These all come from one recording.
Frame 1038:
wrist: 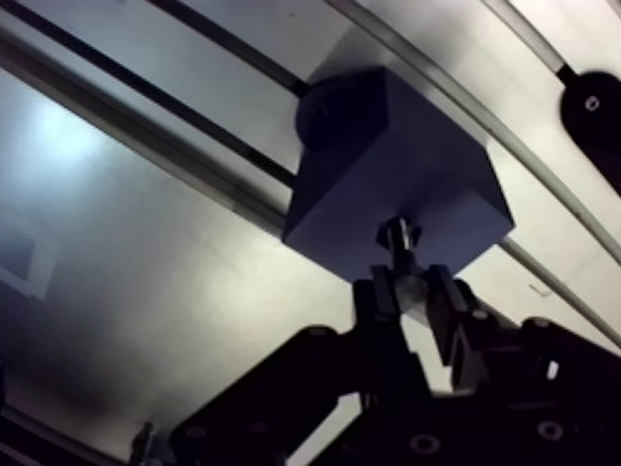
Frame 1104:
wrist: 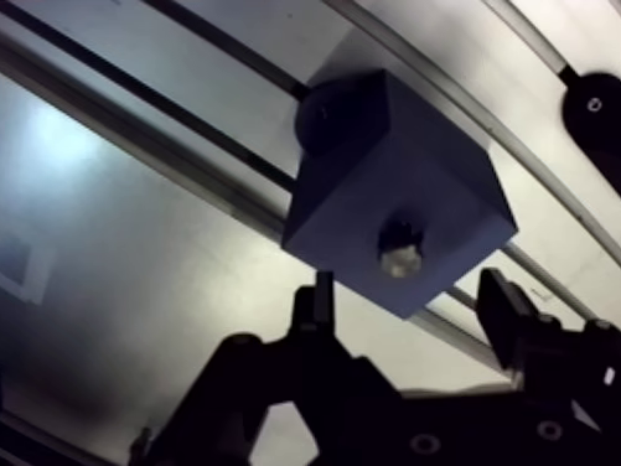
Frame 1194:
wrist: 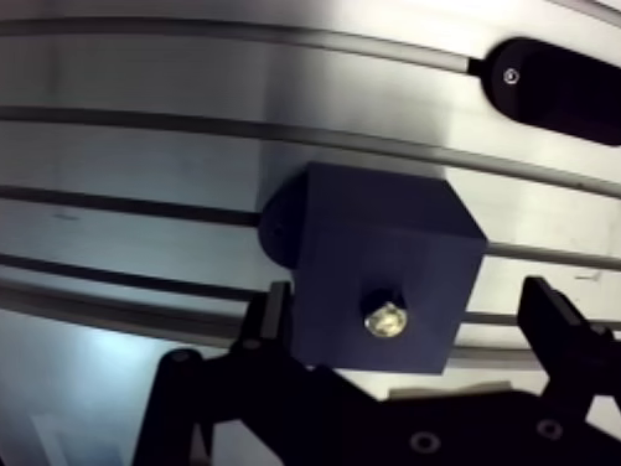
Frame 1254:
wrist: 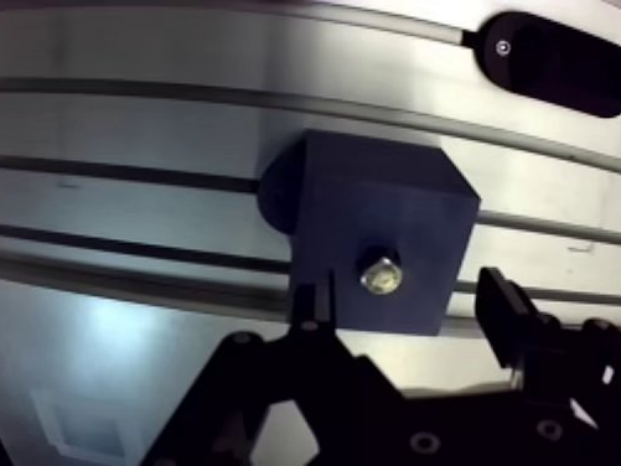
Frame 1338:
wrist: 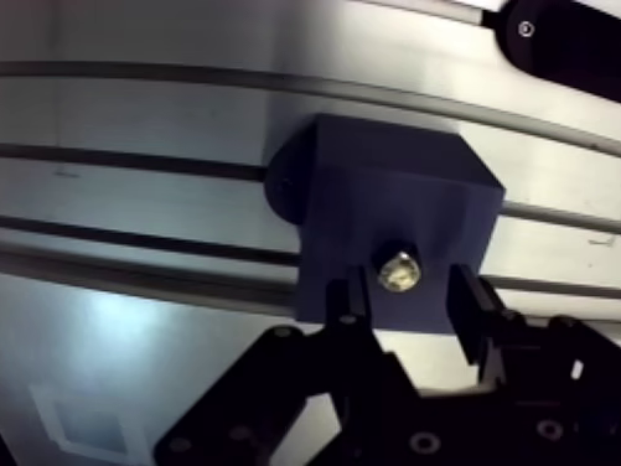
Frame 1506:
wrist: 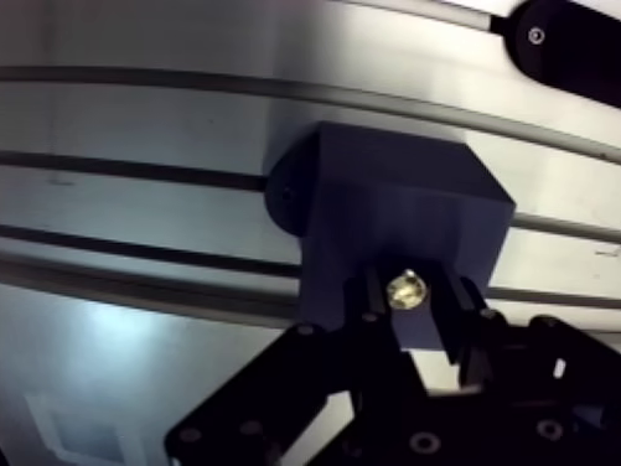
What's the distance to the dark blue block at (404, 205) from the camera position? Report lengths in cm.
17.0 cm
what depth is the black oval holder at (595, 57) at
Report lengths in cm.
18.8 cm
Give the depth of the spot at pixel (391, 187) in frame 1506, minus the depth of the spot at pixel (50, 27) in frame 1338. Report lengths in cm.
-3.9 cm
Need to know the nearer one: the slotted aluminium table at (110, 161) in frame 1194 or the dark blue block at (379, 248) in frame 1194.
the dark blue block
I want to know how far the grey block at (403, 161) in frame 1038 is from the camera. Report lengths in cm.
18.0 cm
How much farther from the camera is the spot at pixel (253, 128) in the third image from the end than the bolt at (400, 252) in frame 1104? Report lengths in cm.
6.1 cm
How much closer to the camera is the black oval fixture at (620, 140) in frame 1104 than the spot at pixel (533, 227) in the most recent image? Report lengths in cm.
3.8 cm
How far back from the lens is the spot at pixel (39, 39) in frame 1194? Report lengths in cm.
20.9 cm
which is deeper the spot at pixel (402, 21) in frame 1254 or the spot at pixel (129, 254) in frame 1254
the spot at pixel (129, 254) in frame 1254
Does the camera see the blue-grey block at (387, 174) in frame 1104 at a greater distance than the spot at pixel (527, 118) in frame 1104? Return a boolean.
false
